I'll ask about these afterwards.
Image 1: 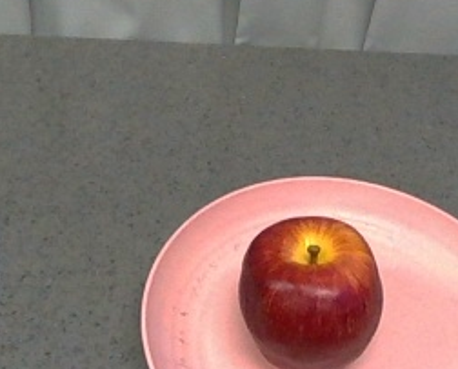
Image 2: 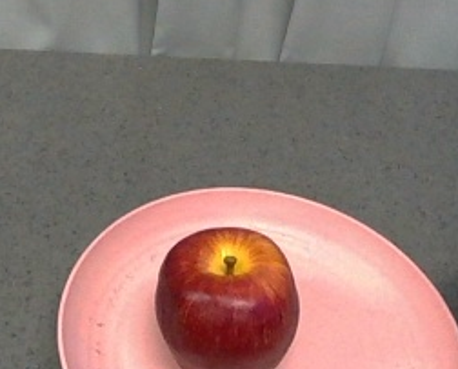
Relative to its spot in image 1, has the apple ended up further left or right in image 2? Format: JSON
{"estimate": "left"}
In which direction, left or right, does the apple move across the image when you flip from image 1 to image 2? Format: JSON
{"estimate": "left"}
